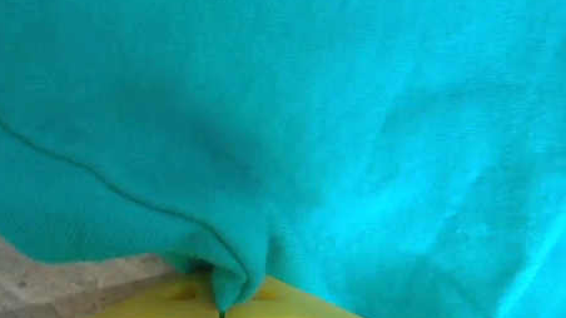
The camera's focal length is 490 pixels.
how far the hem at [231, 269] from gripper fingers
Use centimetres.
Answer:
1.7 centimetres
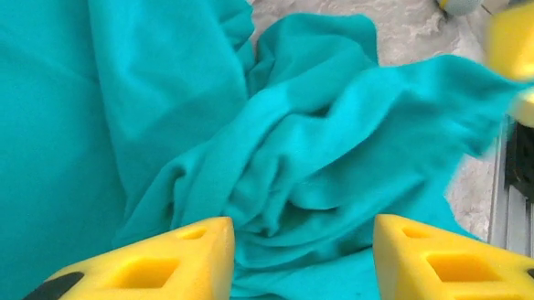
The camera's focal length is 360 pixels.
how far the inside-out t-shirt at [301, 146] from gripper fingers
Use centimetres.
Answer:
4.0 centimetres
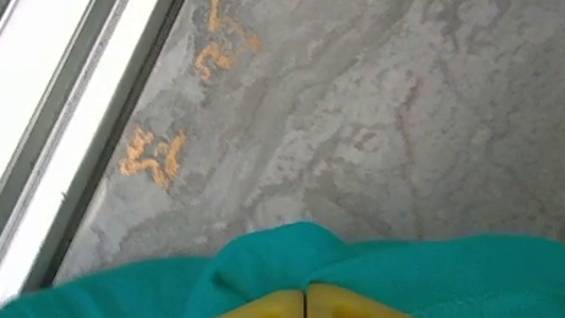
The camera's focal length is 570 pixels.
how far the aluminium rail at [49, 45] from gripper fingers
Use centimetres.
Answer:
11.4 centimetres
